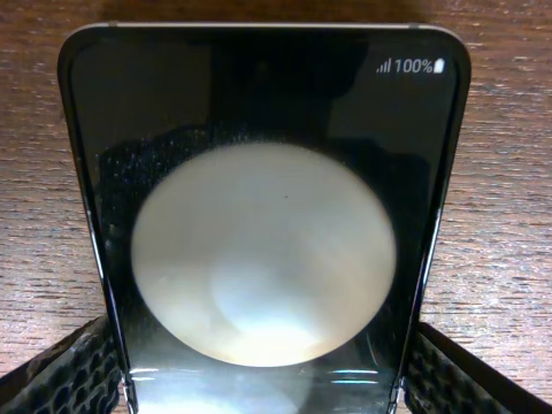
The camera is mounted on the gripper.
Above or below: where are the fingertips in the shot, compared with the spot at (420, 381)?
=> Above
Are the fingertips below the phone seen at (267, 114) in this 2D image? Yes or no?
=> Yes
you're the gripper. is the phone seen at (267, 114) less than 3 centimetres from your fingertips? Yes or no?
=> No
